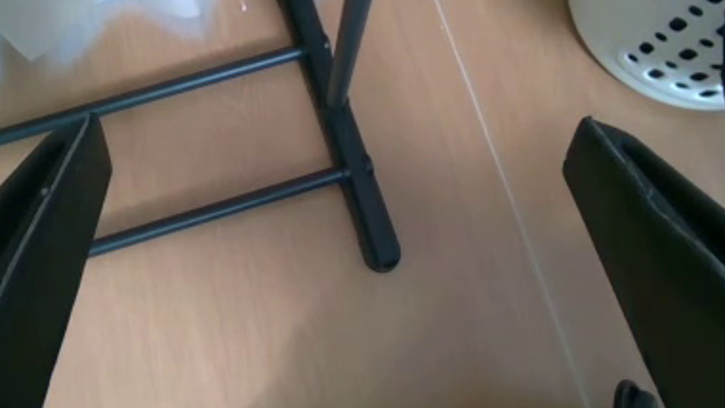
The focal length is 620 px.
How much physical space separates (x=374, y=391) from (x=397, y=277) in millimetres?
127

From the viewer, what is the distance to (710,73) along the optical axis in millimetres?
691

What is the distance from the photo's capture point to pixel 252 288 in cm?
70.3

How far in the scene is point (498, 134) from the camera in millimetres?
779

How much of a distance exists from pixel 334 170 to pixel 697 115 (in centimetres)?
46.1

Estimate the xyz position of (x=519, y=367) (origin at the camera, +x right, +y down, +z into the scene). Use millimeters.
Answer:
(170, 177, 721)

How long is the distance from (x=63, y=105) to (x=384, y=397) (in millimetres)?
504

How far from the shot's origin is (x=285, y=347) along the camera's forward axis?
693mm

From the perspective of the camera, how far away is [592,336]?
73.9 cm

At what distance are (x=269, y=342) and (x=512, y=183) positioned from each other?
33.8 cm

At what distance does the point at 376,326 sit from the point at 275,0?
42.0 centimetres

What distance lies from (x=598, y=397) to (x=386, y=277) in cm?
26.2

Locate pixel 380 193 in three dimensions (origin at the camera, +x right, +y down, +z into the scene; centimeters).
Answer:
(1.9, -1.4, 74.4)

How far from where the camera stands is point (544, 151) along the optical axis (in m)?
0.781

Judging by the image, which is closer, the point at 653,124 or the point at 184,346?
the point at 184,346

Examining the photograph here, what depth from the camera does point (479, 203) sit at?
75.7 cm

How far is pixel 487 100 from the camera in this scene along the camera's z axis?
787 millimetres

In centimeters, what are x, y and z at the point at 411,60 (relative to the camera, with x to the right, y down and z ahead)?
(5.9, -18.2, 78.8)

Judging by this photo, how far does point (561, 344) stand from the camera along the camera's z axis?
73.3 centimetres

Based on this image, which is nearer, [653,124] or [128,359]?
[128,359]
